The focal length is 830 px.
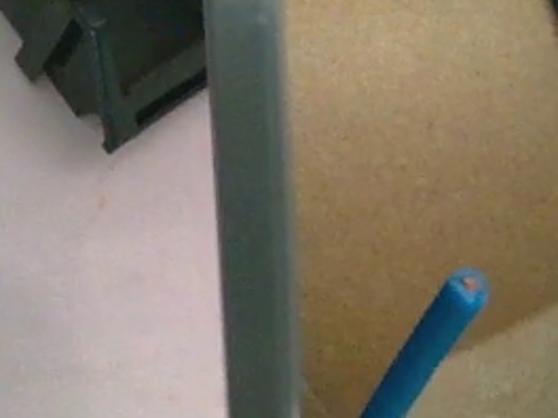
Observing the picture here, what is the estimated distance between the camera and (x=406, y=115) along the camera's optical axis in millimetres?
91

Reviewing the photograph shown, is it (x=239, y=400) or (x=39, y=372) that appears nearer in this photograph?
(x=239, y=400)

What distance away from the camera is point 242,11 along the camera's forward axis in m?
0.04

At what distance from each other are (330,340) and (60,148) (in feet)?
1.04

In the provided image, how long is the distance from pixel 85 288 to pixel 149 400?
5.9cm

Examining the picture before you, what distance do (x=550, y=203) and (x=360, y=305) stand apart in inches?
0.93

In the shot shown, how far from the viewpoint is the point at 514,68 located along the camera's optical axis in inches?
3.61

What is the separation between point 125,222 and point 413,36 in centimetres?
31.6

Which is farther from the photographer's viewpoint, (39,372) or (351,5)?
(39,372)

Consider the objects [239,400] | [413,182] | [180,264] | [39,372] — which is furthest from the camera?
[180,264]

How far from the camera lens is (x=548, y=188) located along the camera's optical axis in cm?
9.1

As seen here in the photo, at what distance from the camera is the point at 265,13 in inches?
1.67

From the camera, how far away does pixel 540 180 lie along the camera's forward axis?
0.299 feet

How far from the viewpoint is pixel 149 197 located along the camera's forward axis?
405mm

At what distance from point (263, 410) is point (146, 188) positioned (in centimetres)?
36.6

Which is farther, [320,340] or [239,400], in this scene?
[320,340]

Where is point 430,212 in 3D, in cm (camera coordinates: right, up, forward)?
(1.6, 0.0, 9.1)

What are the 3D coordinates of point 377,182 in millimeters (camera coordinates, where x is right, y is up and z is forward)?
(11, 3, 90)

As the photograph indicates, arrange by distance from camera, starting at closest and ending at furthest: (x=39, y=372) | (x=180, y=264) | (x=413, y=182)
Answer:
(x=413, y=182) < (x=39, y=372) < (x=180, y=264)

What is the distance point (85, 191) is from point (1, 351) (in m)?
0.08

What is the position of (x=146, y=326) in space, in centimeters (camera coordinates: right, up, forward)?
(-6.2, -5.5, 38.6)

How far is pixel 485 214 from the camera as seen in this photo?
0.09m

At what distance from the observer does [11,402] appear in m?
0.35
